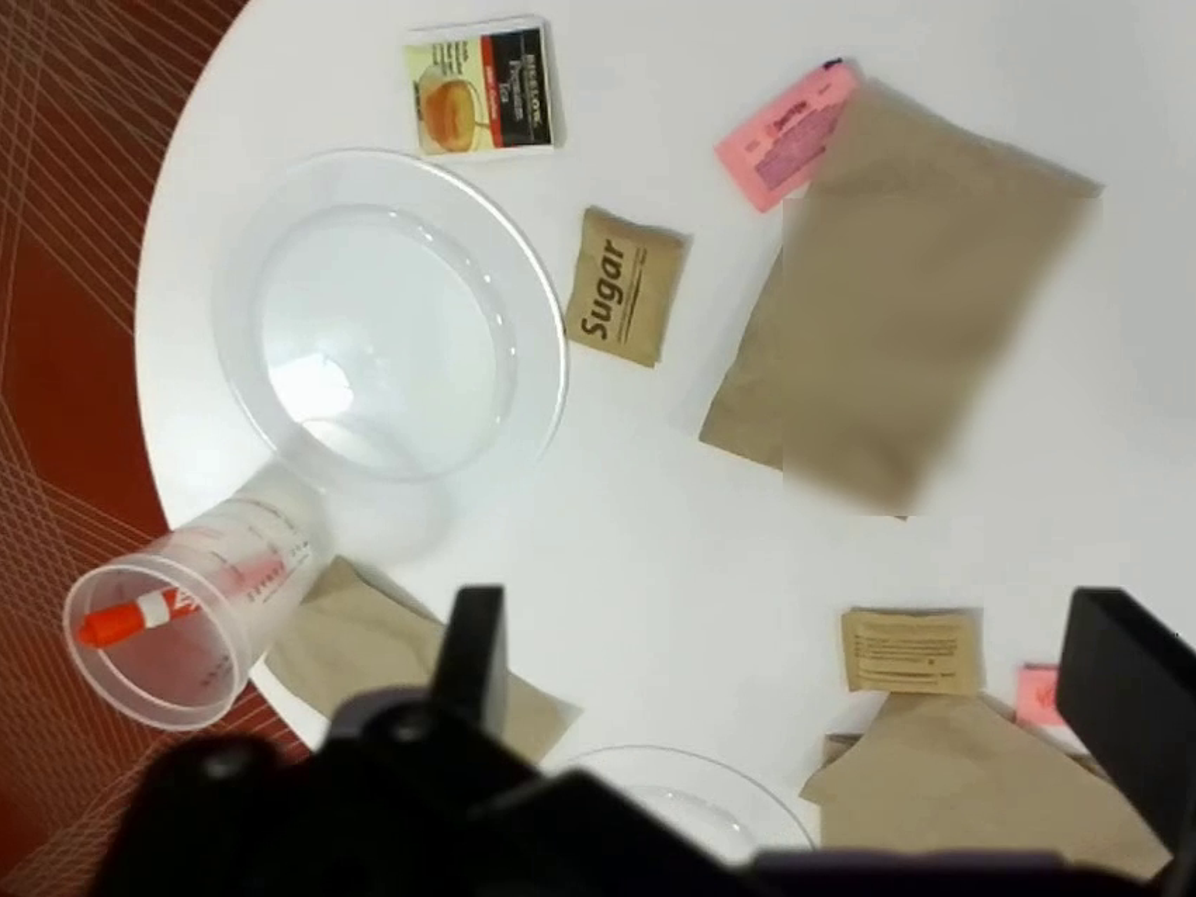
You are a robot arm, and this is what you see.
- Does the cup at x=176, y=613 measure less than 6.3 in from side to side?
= Yes.
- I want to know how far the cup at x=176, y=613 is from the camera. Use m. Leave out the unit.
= 0.531
